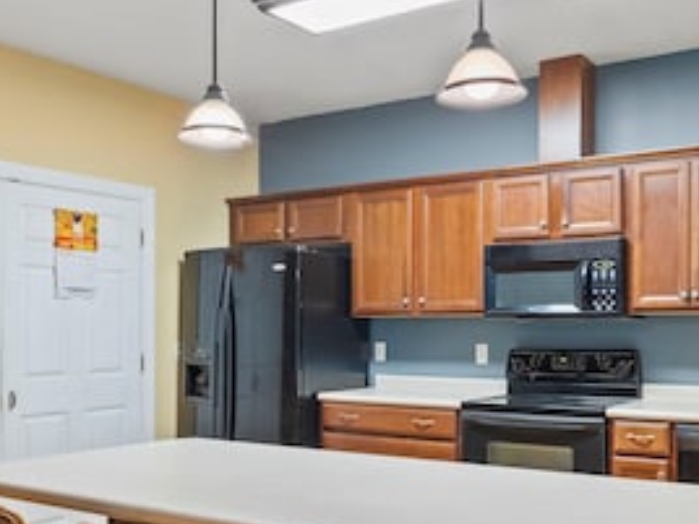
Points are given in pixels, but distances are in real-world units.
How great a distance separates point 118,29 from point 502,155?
210 centimetres

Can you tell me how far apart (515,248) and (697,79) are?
1.19 m

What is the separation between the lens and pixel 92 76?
471cm

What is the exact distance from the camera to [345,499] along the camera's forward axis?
5.28ft

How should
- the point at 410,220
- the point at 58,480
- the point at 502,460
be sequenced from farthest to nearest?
the point at 410,220 > the point at 502,460 > the point at 58,480

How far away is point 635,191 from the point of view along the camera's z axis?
4076mm

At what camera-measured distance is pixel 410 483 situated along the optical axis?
1764mm

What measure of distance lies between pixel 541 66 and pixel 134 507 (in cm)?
351

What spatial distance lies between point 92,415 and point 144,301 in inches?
27.9

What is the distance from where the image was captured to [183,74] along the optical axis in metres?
4.72

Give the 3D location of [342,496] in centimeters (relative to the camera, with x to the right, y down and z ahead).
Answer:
(-1, 45, 163)

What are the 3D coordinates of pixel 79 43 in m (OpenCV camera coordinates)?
(-1.27, -1.02, 4.24)

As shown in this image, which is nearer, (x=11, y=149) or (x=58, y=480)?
(x=58, y=480)

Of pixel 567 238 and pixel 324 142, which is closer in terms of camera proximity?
pixel 567 238

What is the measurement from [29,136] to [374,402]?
85.2 inches

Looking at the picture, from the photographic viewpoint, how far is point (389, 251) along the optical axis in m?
4.81

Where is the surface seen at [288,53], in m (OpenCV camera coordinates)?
(-0.30, -1.01, 4.39)

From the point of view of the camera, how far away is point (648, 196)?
4.04 m

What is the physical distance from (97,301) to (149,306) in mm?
357

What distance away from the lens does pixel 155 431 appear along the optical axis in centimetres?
492

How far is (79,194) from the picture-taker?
4.58m

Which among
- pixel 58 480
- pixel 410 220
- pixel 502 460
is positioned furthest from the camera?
pixel 410 220
